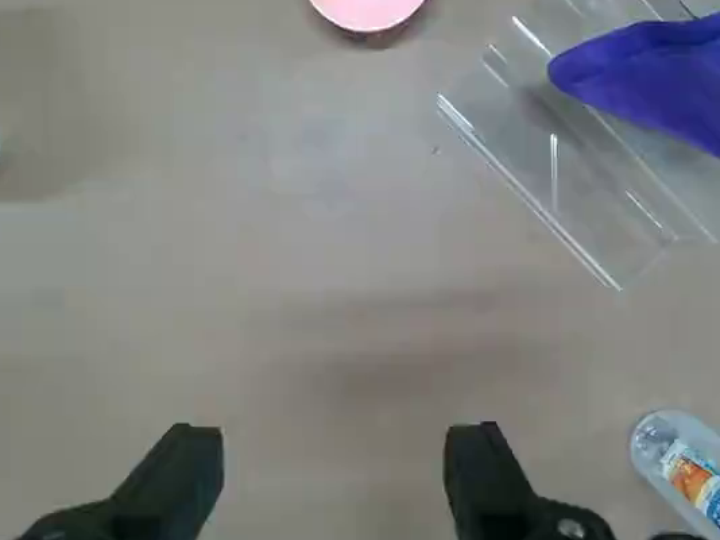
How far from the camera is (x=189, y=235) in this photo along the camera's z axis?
1.928 feet

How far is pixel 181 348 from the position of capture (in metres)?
0.605

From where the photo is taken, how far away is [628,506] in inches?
24.17

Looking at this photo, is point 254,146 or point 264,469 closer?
point 254,146

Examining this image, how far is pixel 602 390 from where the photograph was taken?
59.6 cm

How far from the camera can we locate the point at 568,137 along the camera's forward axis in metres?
0.562

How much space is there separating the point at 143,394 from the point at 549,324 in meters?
0.477

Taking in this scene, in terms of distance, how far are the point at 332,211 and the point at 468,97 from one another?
0.192 metres

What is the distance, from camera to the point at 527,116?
560 mm

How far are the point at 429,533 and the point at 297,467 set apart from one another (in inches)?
7.06

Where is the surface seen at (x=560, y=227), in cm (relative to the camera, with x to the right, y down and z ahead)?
(22.3, -4.7, 57.4)

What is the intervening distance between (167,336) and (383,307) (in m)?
0.250

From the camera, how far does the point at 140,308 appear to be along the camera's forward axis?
600 millimetres

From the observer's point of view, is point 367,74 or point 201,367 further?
point 201,367

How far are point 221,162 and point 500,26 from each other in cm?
33.4

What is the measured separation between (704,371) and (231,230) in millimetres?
566

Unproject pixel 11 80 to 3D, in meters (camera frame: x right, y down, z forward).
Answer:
(-0.380, -0.207, 0.572)

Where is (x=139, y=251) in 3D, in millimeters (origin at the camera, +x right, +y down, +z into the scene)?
(-248, -20, 592)

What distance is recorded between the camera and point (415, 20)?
1.810 feet

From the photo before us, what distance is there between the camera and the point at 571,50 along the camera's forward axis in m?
0.464

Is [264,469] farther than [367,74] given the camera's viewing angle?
Yes
